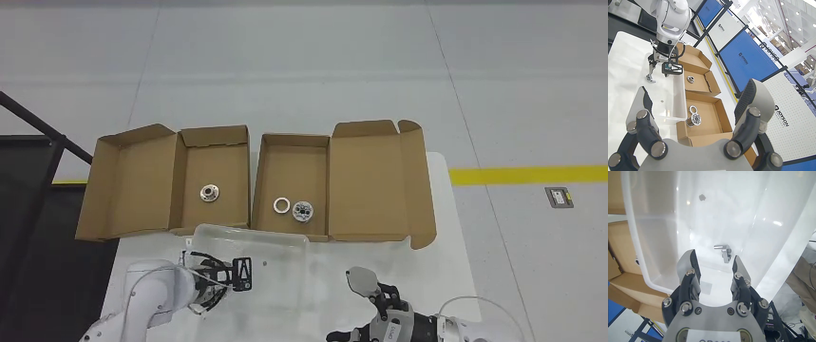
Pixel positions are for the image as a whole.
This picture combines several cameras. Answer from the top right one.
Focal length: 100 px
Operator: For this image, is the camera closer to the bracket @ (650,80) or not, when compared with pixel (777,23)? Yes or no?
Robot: Yes.
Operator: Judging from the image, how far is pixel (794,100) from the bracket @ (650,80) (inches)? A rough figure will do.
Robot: About 93 in.
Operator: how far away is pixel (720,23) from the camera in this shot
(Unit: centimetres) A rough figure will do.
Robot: About 406 cm.
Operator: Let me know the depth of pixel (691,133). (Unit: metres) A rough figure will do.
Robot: About 0.48 m.
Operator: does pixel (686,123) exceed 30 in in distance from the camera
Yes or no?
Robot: No.
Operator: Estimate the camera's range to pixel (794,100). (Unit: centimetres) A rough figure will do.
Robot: About 196 cm.
